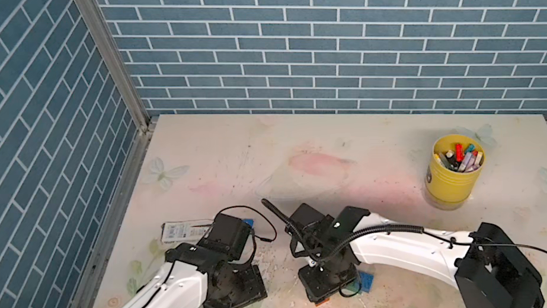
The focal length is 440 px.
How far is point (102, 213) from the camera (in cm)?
107.5
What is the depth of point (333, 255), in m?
0.646
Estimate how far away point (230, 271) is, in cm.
67.1
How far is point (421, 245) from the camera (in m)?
0.581
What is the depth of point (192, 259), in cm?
61.2
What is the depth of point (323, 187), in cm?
108.5
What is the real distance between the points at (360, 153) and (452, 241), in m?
0.624
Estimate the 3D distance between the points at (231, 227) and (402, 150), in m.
0.598
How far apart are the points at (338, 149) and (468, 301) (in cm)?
69.5
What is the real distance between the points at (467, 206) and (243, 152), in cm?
58.7
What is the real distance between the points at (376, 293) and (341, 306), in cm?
7.9
